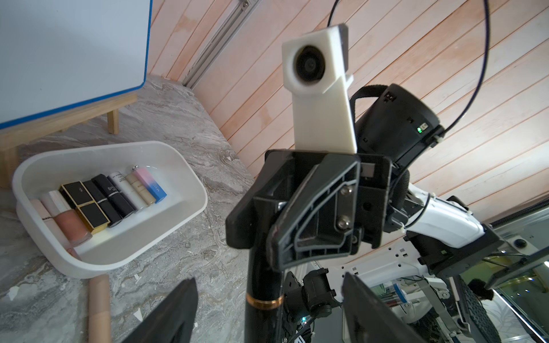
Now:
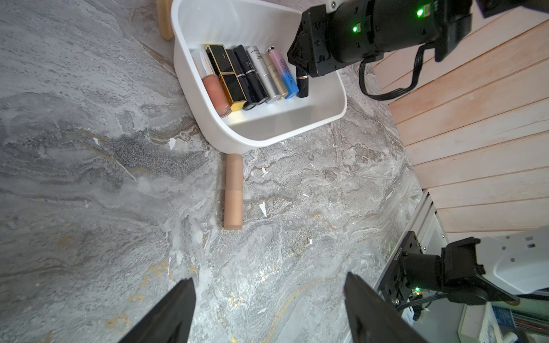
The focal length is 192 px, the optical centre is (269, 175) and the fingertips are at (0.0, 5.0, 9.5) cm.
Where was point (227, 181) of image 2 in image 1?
[91, 306]
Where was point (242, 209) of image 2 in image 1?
[111, 328]
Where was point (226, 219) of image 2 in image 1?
out of view
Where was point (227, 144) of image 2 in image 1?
[84, 273]
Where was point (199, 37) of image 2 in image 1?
[50, 183]
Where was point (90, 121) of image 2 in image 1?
out of view
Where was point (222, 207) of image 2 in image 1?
[86, 336]
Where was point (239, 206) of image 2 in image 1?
[106, 327]
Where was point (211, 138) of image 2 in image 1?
[66, 271]
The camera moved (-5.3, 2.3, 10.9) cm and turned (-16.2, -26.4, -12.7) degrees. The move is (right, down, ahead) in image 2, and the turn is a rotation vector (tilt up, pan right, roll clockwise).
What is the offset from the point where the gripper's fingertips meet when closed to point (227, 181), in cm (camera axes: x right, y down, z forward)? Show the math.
In image 1: (91, 306)
Lens distortion: small
Corrected for the turn = (91, 306) rotated by (16.2, 26.4, 12.7) degrees = (210, 197)
Disparity in x = 210 - 227 = -17 px
Pixels from centre = 210 - 269 = -59 px
Depth = (focal length * move right - pixels from centre * move ahead) / disparity = (192 * (-5.3) - (-59) * 10.9) / (-17) = (-1017.6 - (-643.1)) / (-17) = -374.5 / (-17) = 22.0 cm
Right of the camera = (x - centre x) * depth / focal length = (227 - 269) * 22.0 / 192 = -4.8 cm
Down from the camera = (y - centre y) * depth / focal length = (181 - 175) * 22.0 / 192 = 0.7 cm
Offset = (right, down, depth) - fingertips = (-4.8, 0.7, 22.0) - (0.0, 5.0, 9.5) = (-4.8, -4.3, 12.5) cm
Between the fingers? no
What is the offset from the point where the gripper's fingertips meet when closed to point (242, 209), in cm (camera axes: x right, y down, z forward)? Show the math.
In image 1: (111, 328)
Lens distortion: small
Corrected for the turn = (111, 328) rotated by (16.2, 26.4, 12.7) degrees = (220, 216)
Disparity in x = 220 - 242 = -22 px
Pixels from centre = 220 - 269 = -49 px
Depth = (focal length * move right - pixels from centre * move ahead) / disparity = (192 * (-5.3) - (-49) * 10.9) / (-22) = (-1017.6 - (-534.1)) / (-22) = -483.5 / (-22) = 22.0 cm
Right of the camera ~ -3.1 cm
Down from the camera ~ 3.7 cm
Offset = (right, down, depth) - fingertips = (-3.1, 3.7, 22.0) - (0.0, 5.0, 9.5) = (-3.1, -1.3, 12.5) cm
Between the fingers? no
